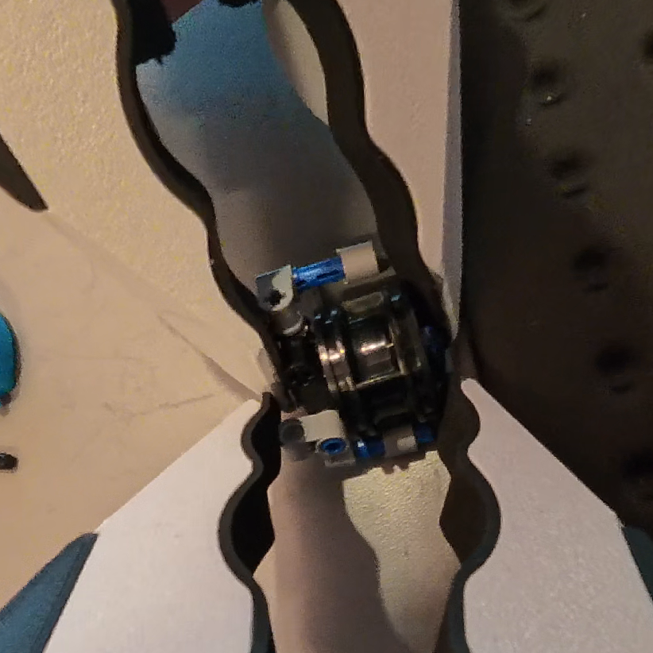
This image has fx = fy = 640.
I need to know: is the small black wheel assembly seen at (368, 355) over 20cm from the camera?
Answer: nope
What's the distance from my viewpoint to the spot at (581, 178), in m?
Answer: 0.14m
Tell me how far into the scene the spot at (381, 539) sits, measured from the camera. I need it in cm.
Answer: 14cm
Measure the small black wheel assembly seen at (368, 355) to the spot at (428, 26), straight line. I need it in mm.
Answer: 57mm
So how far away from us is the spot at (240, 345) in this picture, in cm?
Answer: 13cm
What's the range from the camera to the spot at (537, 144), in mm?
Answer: 145mm
